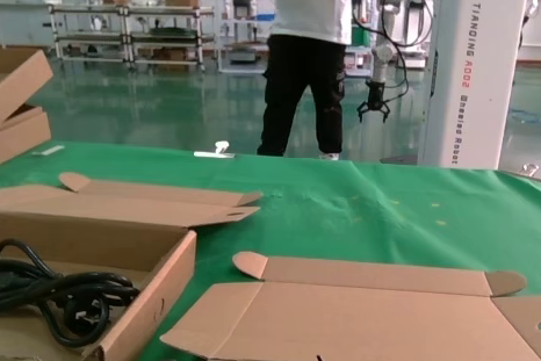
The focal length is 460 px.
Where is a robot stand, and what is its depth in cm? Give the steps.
Pixel: (471, 45)
Edges: (433, 48), (515, 56)
Apparent size = √((515 − 433)² + (56 − 48)²) = 82 px
True size ≈ 26.3 cm
Distance from the camera = focal length × true size / apparent size = 460 × 26.3 / 82 = 147.5 cm
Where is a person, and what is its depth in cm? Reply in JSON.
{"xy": [303, 12], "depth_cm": 191.1}
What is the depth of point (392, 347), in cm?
33.3
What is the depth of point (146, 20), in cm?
508.3
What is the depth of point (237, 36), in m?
5.02
